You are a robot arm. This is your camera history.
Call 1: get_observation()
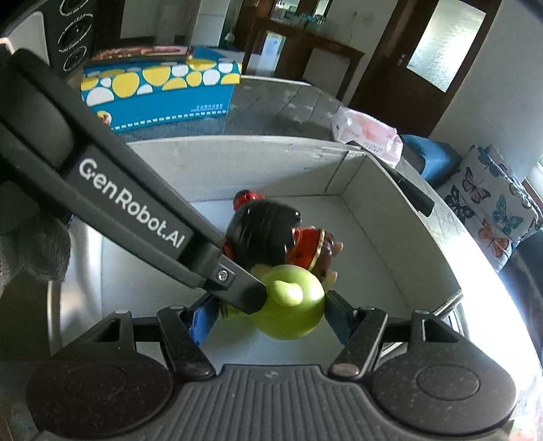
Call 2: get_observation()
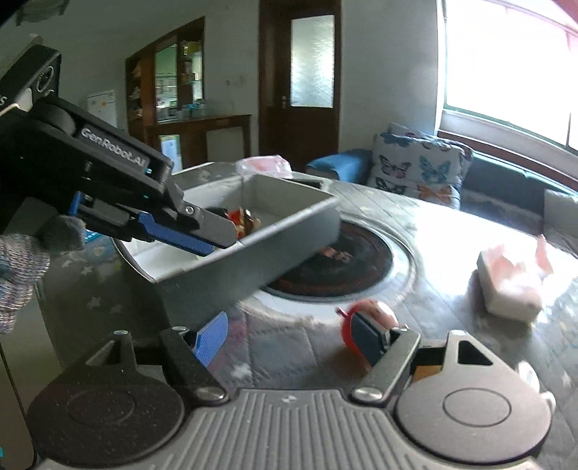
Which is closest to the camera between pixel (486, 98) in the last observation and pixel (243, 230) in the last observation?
Pixel (243, 230) in the last observation is nearer.

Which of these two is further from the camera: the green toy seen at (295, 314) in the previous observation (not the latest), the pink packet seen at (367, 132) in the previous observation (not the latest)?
the pink packet

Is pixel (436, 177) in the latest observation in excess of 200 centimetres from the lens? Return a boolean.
false

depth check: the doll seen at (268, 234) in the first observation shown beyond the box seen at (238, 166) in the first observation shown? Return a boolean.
false

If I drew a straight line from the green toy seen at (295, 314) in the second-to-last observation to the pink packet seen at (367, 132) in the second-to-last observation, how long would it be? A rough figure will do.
It comes to 35 centimetres.

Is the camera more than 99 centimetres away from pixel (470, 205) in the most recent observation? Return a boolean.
true

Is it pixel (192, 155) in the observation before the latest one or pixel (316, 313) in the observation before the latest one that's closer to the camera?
Pixel (316, 313) in the observation before the latest one is in front.

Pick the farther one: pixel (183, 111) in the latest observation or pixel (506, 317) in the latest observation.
The farther one is pixel (183, 111) in the latest observation.

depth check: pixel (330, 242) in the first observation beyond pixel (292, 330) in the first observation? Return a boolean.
true

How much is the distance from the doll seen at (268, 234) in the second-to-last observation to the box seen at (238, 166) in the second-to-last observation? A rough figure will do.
Somewhere around 8 centimetres.

